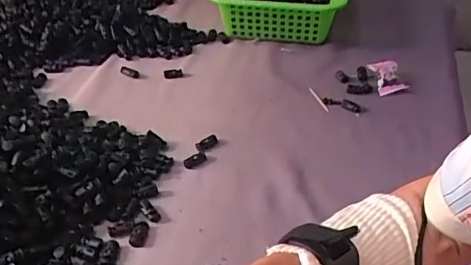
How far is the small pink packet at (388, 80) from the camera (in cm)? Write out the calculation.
Edges: (381, 61), (395, 93)
True size ≈ 5.1 cm
Apparent size = √((395 − 381)² + (93 − 61)²) = 35 px
Focal length ≈ 480 px
Depth = focal length × true size / apparent size = 480 × 5.1 / 35 = 69.9 cm
